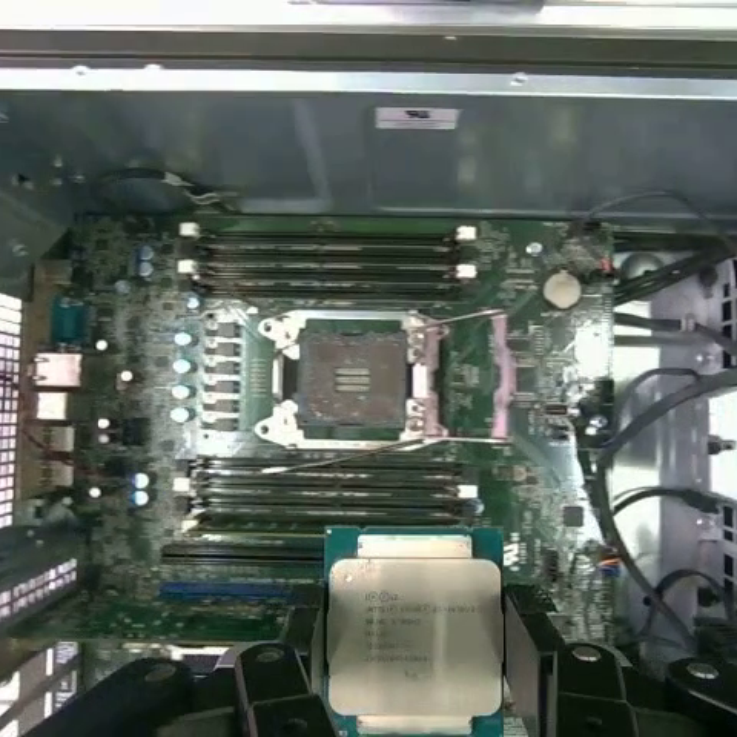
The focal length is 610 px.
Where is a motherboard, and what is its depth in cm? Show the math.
Pixel: (294, 376)
Edge pixels: (72, 425), (574, 435)
Apparent span = √((574 - 72)² + (435 - 425)²) = 502 px
True span ≈ 27.1 cm
Distance = focal length · true span / apparent span = 610 · 27.1 / 502 = 32.9 cm
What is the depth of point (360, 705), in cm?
14.5
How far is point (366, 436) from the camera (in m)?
0.332
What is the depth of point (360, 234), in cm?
33.7
